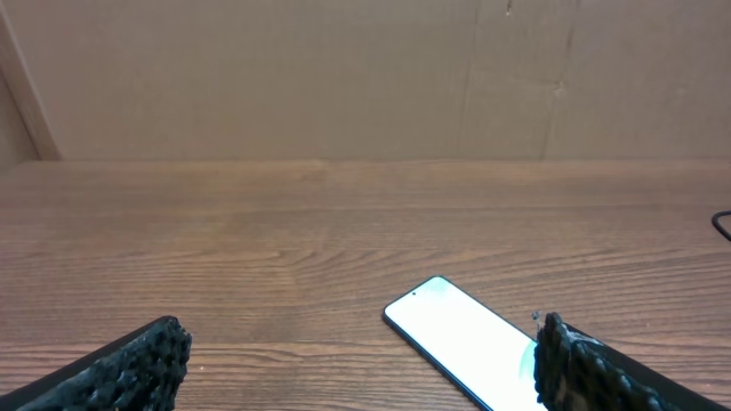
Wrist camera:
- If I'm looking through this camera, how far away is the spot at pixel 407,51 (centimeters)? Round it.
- Somewhere near 55 centimeters.
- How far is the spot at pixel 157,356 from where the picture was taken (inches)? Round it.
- It's 3 inches away.
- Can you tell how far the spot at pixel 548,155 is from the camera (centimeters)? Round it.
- About 63 centimeters from the camera.
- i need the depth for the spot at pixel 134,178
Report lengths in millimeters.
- That's 562 millimeters.
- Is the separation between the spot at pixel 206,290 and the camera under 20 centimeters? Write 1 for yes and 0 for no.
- 0
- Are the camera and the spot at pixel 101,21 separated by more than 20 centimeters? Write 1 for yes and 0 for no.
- 1
